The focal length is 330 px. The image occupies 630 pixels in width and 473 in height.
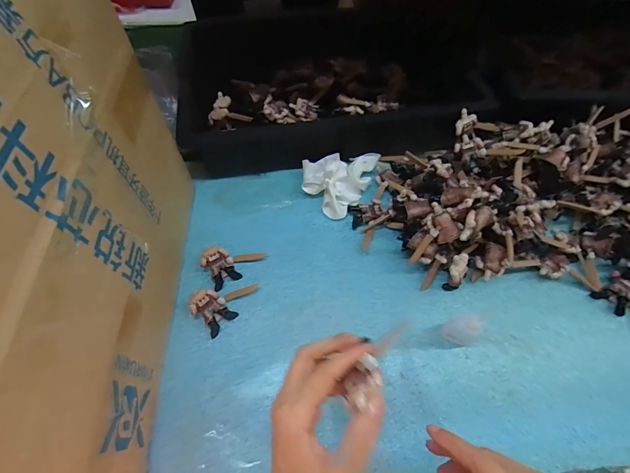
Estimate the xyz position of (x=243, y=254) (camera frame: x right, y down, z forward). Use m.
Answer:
(-0.096, 0.024, 0.444)

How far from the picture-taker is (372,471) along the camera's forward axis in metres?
0.325

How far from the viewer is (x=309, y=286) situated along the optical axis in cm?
42.3

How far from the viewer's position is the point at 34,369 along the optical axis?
0.185 metres

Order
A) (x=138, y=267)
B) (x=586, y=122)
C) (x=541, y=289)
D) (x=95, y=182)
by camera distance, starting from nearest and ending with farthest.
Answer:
(x=95, y=182) → (x=138, y=267) → (x=541, y=289) → (x=586, y=122)

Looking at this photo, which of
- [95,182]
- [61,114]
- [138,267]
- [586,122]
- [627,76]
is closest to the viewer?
[61,114]

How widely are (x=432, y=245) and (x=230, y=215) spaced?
27.7cm

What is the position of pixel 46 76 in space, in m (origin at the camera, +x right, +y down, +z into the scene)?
(-0.166, -0.098, 0.203)

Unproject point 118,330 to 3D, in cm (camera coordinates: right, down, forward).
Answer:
(-16.1, 7.7, 27.0)

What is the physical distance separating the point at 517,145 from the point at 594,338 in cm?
25.6

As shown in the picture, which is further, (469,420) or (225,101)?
(225,101)

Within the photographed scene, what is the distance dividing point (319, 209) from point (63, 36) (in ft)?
1.068

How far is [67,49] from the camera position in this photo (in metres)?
0.218

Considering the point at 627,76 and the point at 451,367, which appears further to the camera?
the point at 627,76

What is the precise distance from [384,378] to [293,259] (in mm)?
182

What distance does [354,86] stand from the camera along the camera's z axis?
1.978 feet

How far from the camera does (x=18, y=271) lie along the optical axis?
0.178 metres

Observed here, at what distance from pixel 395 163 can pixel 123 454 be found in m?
0.469

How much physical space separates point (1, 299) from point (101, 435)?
13.4 centimetres

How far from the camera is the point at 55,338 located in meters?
0.200

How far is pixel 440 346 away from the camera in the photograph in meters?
0.389

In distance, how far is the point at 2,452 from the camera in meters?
0.164

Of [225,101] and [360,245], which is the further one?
[225,101]
